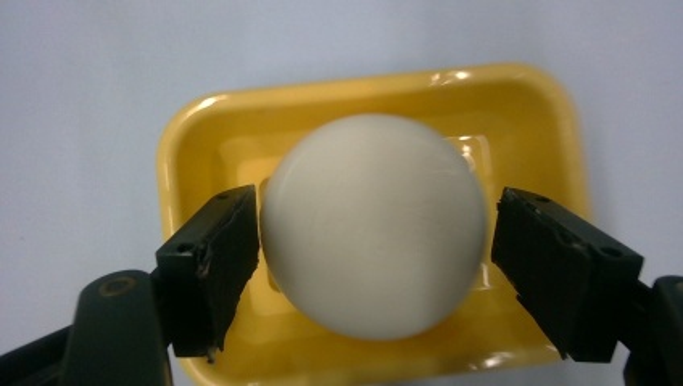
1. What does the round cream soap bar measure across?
5.9 centimetres
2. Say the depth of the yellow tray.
11.5 centimetres
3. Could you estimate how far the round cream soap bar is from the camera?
9.1 centimetres
